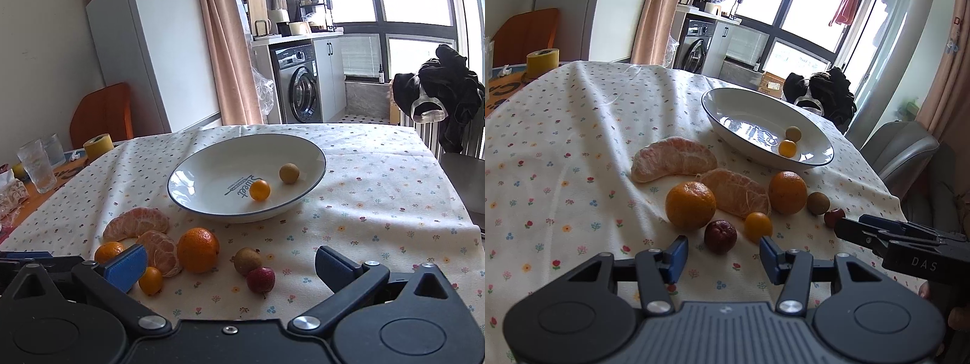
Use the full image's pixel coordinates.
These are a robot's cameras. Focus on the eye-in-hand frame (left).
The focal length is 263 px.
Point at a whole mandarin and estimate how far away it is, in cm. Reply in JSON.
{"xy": [198, 249], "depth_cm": 23.1}
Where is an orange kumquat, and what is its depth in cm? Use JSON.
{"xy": [260, 189], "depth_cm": 31.4}
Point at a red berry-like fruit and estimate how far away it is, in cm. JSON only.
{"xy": [260, 280], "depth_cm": 20.5}
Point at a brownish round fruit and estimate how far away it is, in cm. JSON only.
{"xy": [248, 260], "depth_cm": 22.5}
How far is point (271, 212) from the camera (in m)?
0.259
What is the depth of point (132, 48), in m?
1.031
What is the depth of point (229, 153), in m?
0.416
